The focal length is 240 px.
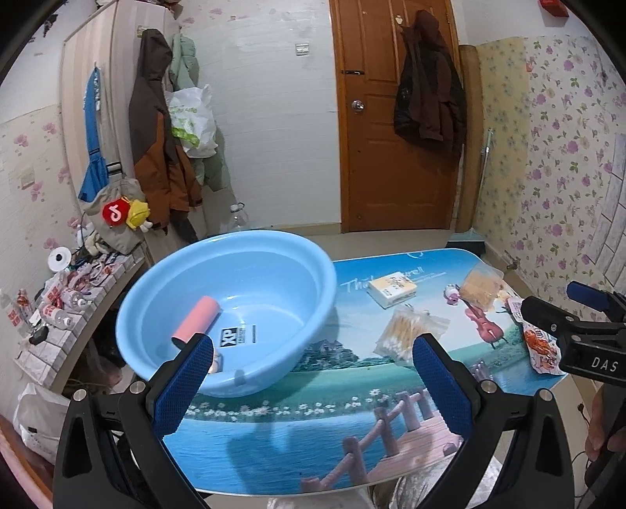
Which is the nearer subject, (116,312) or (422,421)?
(422,421)

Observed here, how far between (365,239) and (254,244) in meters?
1.399

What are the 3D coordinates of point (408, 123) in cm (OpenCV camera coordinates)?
(58.7, -86.4, 120.7)

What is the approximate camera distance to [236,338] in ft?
0.978

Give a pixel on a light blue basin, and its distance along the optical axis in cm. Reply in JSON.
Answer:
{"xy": [297, 251], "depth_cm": 31.4}

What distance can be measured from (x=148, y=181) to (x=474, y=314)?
115.5cm

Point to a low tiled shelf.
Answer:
[57, 344]

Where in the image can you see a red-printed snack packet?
(540,345)

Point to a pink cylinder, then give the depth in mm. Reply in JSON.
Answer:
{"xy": [198, 322], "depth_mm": 292}

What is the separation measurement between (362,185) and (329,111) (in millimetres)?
549

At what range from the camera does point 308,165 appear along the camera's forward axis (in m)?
1.485

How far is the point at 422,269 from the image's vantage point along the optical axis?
0.409 meters

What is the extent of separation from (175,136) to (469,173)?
178.0 cm

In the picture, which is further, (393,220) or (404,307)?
(393,220)

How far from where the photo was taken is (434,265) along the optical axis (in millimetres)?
416

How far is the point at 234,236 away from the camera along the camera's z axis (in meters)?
0.350

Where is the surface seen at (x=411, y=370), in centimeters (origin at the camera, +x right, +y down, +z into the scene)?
(11.3, 12.0, 23.9)

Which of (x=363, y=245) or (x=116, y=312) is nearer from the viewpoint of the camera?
(x=116, y=312)

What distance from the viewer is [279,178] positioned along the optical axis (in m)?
1.523

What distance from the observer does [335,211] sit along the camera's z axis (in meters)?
1.676

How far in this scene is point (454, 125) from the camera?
1127 mm

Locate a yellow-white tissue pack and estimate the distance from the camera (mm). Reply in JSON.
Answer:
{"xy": [392, 289], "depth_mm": 333}
